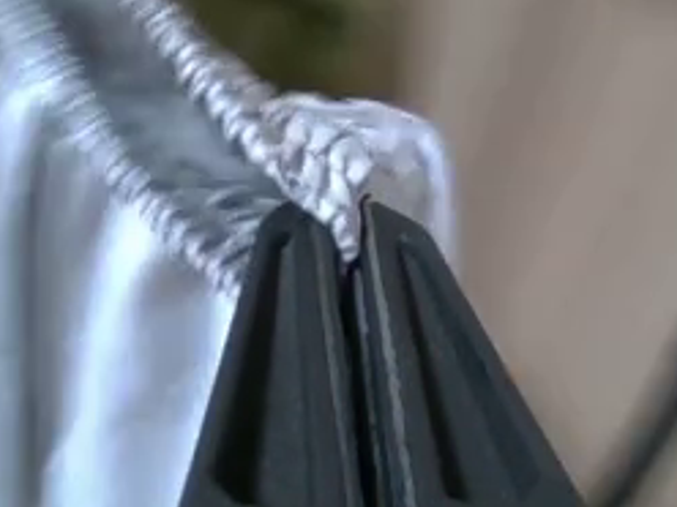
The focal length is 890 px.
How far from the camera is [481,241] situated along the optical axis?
768 mm

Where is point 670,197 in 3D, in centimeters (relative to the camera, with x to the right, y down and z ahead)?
(24.4, -4.1, 67.5)

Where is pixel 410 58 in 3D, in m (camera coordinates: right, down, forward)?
(0.056, -0.155, 0.713)

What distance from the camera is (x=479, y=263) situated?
781 mm

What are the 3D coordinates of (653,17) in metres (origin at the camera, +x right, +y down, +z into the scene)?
(0.213, -0.160, 0.618)

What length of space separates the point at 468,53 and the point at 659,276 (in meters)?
0.230

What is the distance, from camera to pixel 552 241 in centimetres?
73.8

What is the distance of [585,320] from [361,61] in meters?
0.287

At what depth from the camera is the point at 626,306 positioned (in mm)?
737

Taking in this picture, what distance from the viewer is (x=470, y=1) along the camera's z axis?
66.6cm

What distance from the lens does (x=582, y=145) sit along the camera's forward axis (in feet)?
2.254

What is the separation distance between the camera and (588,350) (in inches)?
30.37

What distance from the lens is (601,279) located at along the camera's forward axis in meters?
0.736

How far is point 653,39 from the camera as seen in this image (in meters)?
0.626
